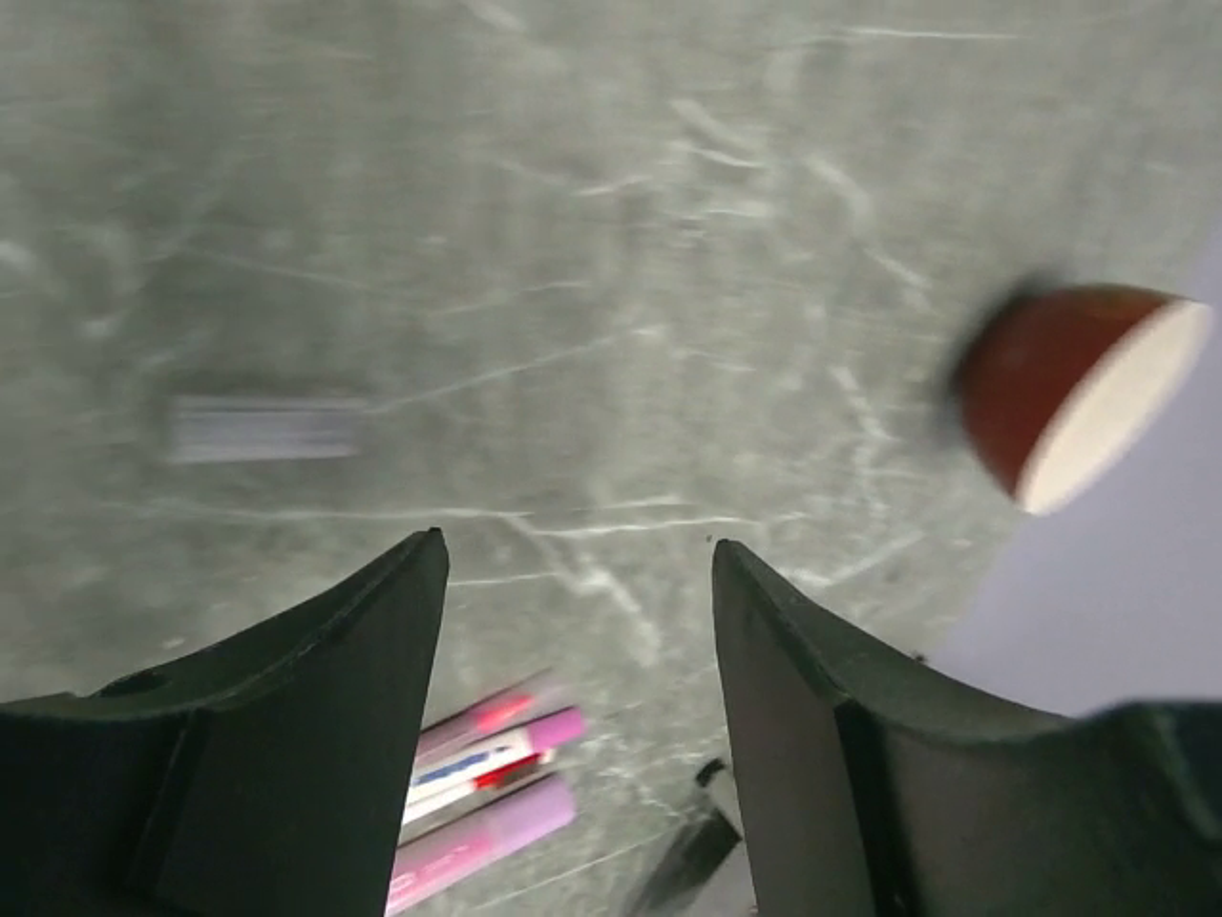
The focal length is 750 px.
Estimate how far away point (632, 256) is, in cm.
20.9
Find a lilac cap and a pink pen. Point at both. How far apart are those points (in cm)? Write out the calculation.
Lilac cap: at (562, 726), depth ≈ 34.1 cm
Pink pen: at (524, 816), depth ≈ 35.9 cm
Gap in the image plane ≈ 5.4 cm
Depth gap = 35.9 - 34.1 = 1.8 cm
Straight-line distance = √(gap in the image plane² + depth gap²) = √(5.4² + 1.8²) = 5.7 cm
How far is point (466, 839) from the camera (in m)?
0.344
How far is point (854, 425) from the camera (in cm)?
34.3
